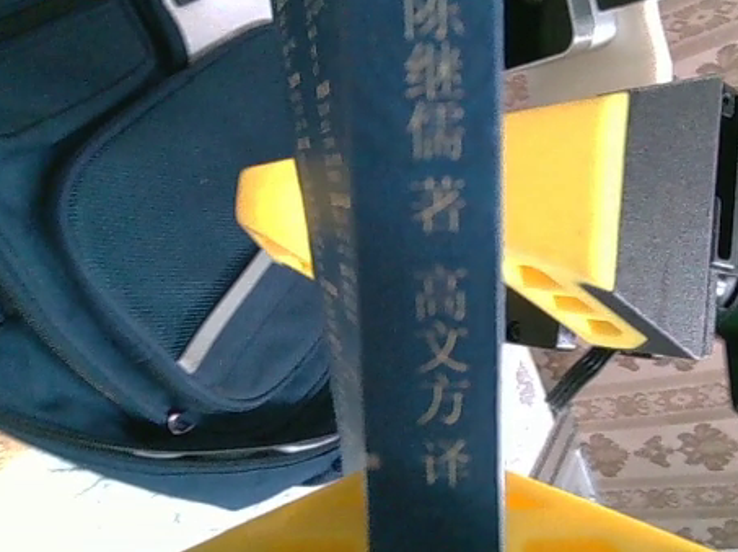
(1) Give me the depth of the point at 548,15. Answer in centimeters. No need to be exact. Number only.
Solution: 18
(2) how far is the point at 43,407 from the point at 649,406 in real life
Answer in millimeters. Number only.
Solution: 696
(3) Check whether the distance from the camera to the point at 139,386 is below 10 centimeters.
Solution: Nope.
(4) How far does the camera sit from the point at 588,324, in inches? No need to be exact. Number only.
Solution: 5
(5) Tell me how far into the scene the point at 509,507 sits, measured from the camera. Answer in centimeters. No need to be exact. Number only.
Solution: 8
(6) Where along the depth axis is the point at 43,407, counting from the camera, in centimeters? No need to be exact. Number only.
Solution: 28
